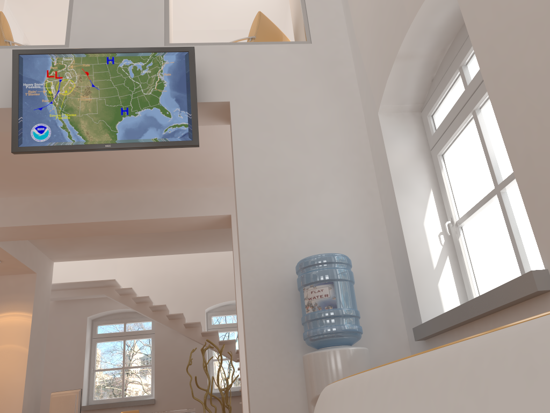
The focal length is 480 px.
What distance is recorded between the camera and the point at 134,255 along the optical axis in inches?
337

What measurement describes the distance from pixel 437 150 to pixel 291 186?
110cm

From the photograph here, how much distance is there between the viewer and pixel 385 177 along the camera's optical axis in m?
3.57

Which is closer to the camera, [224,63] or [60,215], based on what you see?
[224,63]

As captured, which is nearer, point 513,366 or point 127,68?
point 513,366

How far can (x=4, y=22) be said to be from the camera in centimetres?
414

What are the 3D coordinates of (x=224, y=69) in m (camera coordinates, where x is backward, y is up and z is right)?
(-4.10, 1.18, -0.43)

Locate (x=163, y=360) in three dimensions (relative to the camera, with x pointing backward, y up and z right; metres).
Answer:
(-9.15, -2.96, -2.15)

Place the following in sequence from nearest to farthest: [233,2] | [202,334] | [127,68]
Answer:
[127,68] < [233,2] < [202,334]

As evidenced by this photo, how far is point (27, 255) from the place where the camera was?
738 cm

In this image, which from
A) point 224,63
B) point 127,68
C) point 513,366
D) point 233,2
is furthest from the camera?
point 233,2

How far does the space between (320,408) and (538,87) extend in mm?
1445

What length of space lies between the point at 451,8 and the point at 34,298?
7295 mm

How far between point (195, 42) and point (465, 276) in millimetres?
2948

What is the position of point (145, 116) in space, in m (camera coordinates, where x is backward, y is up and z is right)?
(-3.71, 0.70, -1.00)

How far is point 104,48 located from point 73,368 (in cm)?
719

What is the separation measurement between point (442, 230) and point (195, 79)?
220cm

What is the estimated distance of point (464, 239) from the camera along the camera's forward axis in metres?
3.18

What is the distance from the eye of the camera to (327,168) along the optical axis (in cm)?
379

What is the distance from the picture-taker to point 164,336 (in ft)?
30.6

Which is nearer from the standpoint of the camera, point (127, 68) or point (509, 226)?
point (509, 226)

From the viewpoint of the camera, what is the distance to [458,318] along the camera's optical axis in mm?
2418

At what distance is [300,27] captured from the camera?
4.39 m
